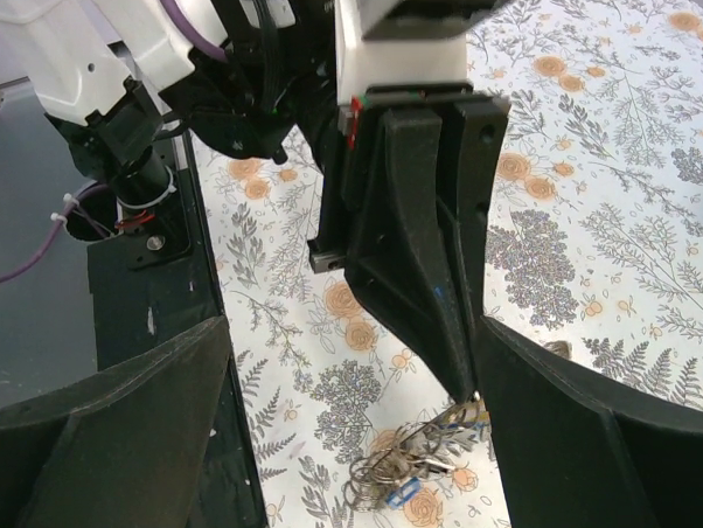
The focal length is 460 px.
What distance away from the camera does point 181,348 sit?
111mm

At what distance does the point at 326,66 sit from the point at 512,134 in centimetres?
36.0

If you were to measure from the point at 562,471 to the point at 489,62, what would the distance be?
611 mm

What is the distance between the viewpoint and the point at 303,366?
0.408 m

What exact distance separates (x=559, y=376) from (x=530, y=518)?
3.4cm

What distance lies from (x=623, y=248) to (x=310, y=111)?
1.147 ft

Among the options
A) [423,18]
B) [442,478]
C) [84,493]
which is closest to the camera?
[84,493]

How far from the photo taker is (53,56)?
339 mm

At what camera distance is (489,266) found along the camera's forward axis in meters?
0.441

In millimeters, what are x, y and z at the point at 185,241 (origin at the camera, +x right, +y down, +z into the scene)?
(-176, -24, 486)

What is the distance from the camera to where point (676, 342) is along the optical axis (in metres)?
0.385

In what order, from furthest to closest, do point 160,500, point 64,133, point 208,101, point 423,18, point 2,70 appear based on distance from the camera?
1. point 2,70
2. point 64,133
3. point 208,101
4. point 423,18
5. point 160,500

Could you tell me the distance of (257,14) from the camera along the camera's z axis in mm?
210

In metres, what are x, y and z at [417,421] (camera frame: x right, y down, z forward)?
(0.054, 0.129, 0.375)

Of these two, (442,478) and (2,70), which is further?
(2,70)

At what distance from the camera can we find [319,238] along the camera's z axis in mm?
229

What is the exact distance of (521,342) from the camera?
0.377 ft

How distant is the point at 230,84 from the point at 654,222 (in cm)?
41.7

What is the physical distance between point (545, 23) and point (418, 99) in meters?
0.579

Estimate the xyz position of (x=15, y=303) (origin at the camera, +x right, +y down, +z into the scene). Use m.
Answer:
(-0.350, 0.041, 0.475)

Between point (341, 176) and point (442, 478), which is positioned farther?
point (442, 478)

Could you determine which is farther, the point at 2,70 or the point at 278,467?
the point at 2,70

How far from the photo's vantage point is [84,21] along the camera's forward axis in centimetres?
34.7
